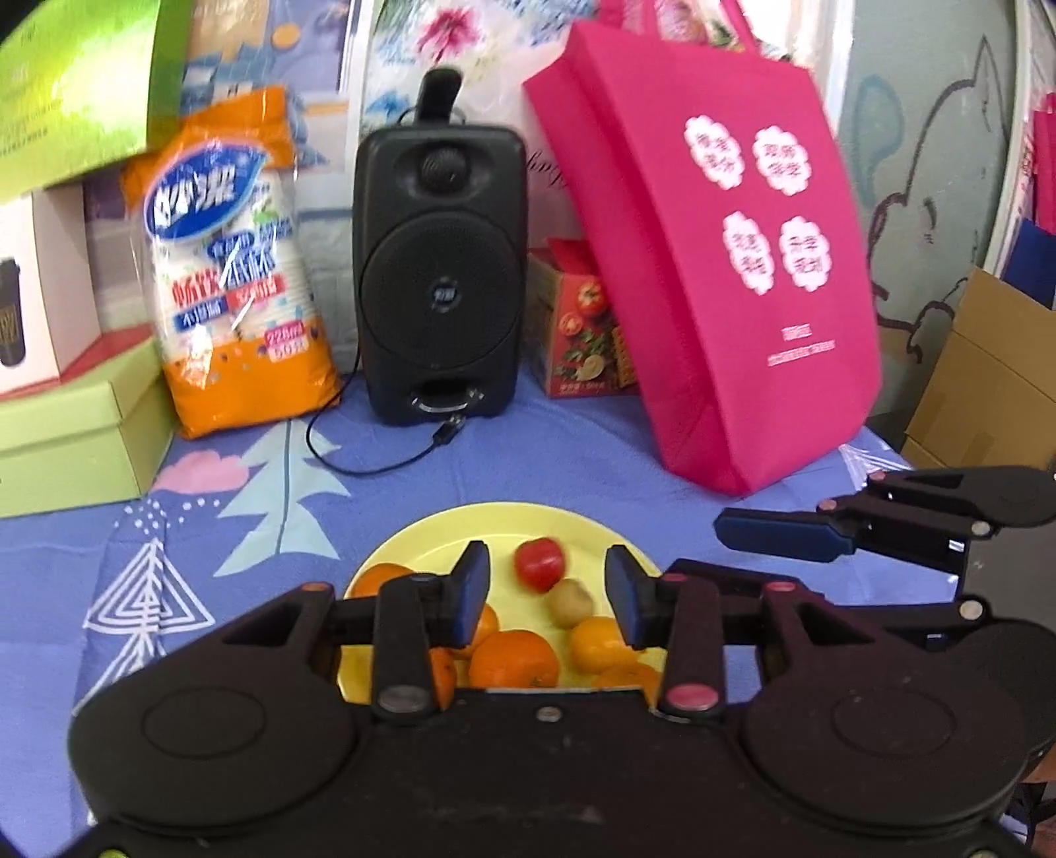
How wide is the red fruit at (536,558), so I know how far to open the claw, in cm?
2.7 centimeters
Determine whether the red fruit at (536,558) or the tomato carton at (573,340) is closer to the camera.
the red fruit
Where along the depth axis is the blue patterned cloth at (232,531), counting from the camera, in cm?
26.8 centimeters
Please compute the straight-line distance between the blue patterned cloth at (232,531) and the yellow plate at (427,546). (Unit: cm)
13.4 centimeters
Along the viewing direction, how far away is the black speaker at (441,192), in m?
0.297 meters
